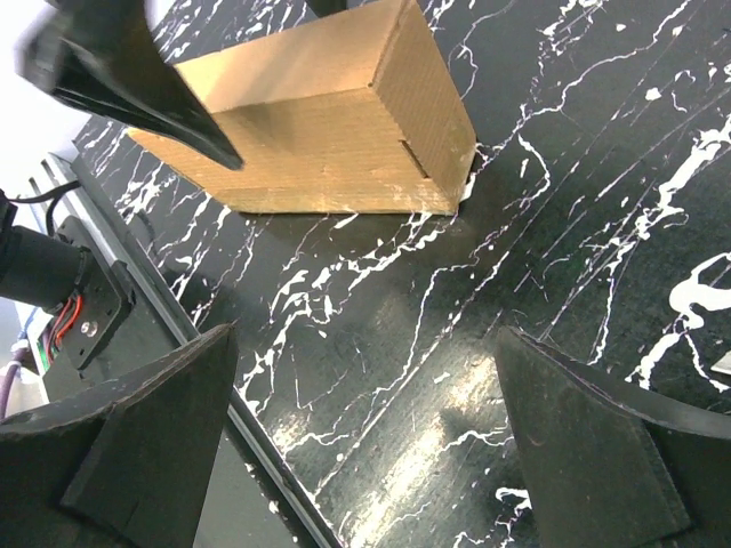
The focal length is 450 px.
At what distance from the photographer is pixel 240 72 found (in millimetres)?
221

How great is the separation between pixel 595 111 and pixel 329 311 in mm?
174

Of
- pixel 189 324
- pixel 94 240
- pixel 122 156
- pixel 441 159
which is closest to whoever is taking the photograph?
pixel 441 159

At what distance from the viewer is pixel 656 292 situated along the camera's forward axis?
7.01 inches

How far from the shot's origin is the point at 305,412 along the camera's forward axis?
24.4 cm

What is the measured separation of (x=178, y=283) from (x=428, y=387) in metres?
0.228

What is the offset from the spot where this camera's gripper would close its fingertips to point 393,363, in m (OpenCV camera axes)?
(0.014, 0.024, 0.078)

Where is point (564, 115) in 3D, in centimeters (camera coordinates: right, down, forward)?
(10.0, -8.4, 22.8)

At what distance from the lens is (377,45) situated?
175 millimetres

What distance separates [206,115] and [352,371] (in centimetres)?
14.1

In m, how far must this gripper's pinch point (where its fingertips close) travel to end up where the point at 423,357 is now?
0.079

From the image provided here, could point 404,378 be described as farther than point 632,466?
Yes

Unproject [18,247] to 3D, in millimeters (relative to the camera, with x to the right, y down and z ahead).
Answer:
(-278, -25, 350)

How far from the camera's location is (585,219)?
203mm

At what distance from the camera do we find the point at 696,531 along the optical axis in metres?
0.062

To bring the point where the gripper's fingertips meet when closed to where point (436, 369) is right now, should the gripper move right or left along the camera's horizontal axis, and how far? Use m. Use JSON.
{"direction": "right", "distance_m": 0.034}

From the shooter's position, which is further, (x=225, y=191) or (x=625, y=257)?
(x=225, y=191)

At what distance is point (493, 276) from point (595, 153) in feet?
0.249

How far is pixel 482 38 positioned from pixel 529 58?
0.132 feet

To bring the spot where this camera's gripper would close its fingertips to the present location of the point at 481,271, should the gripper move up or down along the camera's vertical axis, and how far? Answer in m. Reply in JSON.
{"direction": "up", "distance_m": 0.023}

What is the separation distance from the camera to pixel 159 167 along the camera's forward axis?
435 mm

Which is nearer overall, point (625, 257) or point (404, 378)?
point (625, 257)

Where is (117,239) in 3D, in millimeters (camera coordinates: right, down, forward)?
(-244, -38, 428)

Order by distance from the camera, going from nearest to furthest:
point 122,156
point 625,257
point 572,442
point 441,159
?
point 572,442 → point 625,257 → point 441,159 → point 122,156

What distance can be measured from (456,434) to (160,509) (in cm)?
13.5

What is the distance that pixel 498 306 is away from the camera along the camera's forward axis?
21.0 centimetres

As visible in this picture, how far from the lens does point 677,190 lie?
18.8 centimetres
